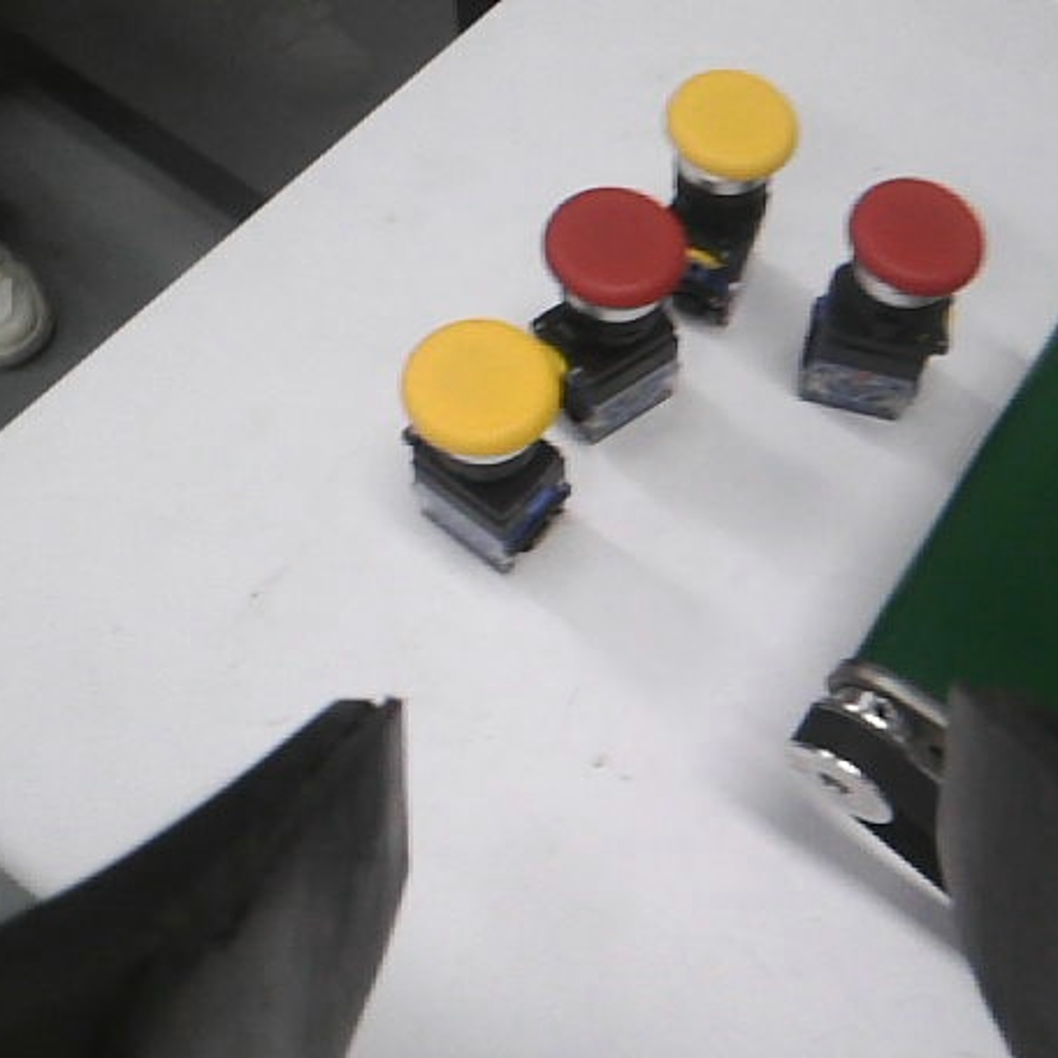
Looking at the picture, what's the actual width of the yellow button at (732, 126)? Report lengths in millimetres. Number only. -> 37
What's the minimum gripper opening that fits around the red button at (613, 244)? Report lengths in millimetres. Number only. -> 37
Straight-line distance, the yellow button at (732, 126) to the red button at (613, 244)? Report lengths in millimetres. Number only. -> 56
